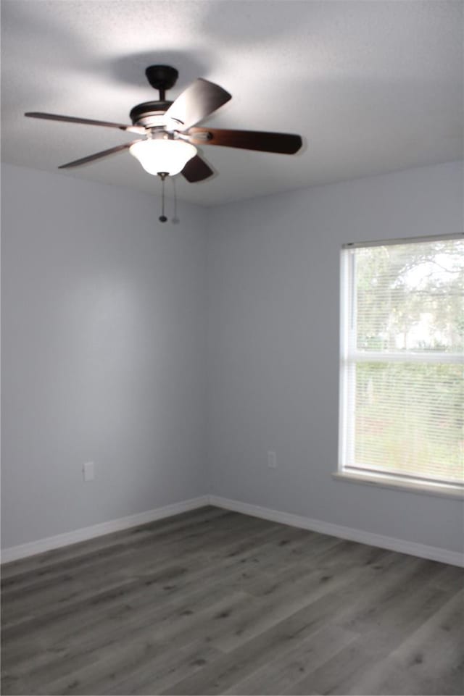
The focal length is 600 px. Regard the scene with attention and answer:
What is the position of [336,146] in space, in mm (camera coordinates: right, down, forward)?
(597, -1149, 3432)

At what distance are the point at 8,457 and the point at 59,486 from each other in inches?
17.6

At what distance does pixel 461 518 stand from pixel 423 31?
279cm

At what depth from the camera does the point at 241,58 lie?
2330 mm

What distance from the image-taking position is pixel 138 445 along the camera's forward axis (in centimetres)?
458

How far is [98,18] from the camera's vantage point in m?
2.04

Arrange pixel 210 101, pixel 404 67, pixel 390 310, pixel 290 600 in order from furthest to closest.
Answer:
pixel 390 310 → pixel 290 600 → pixel 404 67 → pixel 210 101

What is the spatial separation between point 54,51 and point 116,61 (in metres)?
0.24

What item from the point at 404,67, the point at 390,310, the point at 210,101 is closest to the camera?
the point at 210,101

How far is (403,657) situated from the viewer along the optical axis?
268 centimetres

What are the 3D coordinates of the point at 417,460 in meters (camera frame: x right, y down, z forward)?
(1.21, 0.74, 3.95)

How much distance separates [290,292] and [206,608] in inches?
92.6

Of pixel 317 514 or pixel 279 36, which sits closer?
pixel 279 36

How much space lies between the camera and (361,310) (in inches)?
166

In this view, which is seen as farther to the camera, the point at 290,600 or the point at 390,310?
the point at 390,310

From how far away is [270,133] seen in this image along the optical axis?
2270mm

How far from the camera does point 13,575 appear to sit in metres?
3.58

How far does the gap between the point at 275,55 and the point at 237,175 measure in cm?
177

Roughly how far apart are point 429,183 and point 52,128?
2.30 m

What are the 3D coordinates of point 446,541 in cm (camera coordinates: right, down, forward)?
(134, 121, 378)

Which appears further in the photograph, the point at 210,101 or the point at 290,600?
the point at 290,600

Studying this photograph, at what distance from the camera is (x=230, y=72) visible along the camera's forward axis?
246 centimetres

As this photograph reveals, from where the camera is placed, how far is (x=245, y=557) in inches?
153
